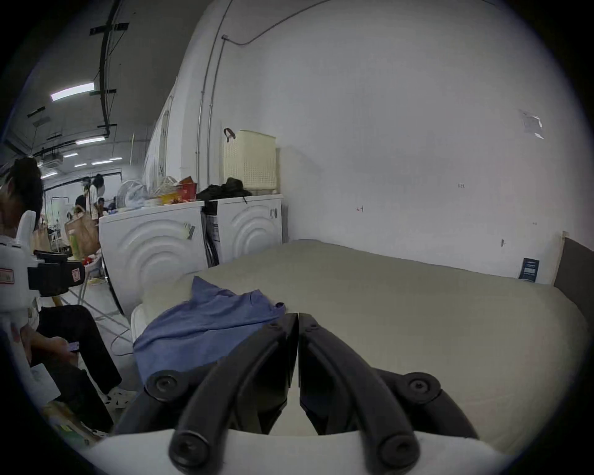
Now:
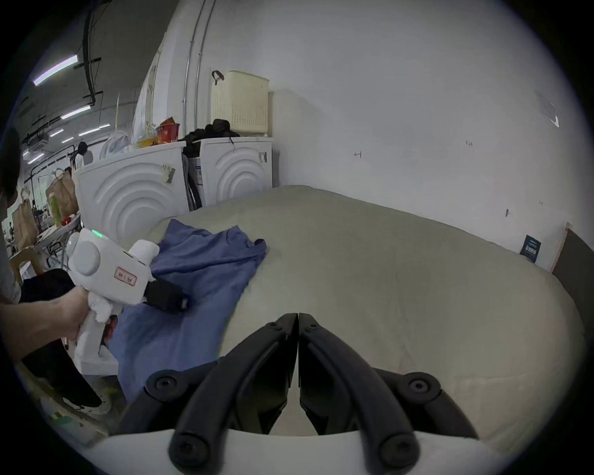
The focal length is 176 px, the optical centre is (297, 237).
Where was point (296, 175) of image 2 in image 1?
[304, 229]
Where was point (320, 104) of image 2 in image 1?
[324, 161]
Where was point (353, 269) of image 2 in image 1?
[358, 325]
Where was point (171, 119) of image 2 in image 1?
[189, 178]
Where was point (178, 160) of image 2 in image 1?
[197, 218]
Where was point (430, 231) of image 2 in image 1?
[428, 277]
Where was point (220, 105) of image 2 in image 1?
[232, 162]
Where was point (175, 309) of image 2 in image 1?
hidden
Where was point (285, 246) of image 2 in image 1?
[301, 307]
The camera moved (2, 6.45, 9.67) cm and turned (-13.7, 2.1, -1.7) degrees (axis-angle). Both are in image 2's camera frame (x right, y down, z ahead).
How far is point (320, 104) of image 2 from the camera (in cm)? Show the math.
Match in image 1: (324, 161)
Lens distortion: too large to triangulate
Estimated depth ≈ 93.5 cm
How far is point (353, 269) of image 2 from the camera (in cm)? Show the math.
Match in image 1: (358, 325)
Lens distortion: too large to triangulate
Estimated depth ≈ 38.2 cm
